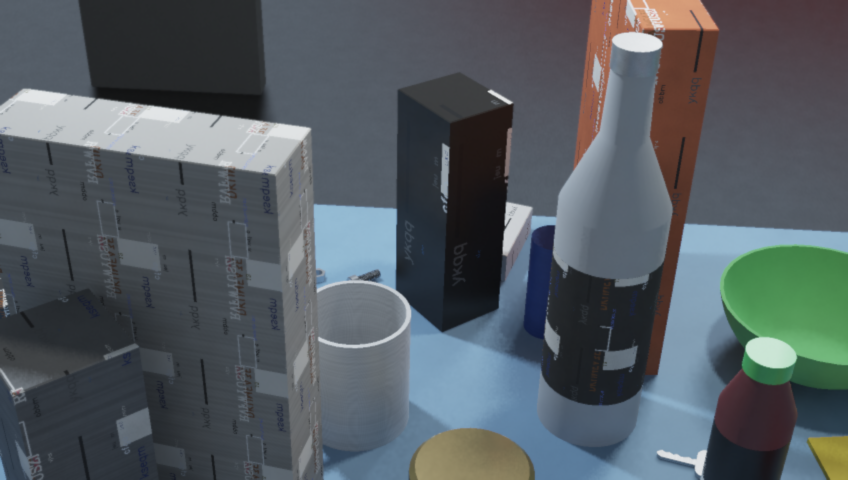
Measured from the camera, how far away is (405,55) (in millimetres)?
3601

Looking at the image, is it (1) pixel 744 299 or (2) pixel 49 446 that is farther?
(1) pixel 744 299

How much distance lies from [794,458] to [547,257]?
23.6cm

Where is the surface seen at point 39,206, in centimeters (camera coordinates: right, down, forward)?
(-21.8, -1.9, 62.6)

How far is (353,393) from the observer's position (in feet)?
2.522

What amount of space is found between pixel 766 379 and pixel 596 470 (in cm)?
16.8

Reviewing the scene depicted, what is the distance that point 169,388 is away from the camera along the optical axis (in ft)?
2.224

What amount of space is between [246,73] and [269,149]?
9.058 feet

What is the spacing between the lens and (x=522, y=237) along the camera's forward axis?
3.346 ft

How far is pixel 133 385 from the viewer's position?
61.2 centimetres

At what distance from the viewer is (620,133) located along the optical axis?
69.4 cm

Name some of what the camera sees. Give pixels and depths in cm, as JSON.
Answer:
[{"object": "mug", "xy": [364, 371], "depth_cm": 75.9}, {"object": "bottle", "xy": [607, 263], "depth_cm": 72.1}]

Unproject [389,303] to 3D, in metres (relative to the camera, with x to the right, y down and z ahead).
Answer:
(-0.025, 0.047, 0.810)

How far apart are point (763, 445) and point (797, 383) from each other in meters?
0.195

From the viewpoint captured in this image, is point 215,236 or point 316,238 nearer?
point 215,236

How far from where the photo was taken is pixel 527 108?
3.291 metres

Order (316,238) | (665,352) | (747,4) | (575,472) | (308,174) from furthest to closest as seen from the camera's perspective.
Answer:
(747,4)
(316,238)
(665,352)
(575,472)
(308,174)

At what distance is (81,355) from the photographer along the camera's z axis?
1.947ft
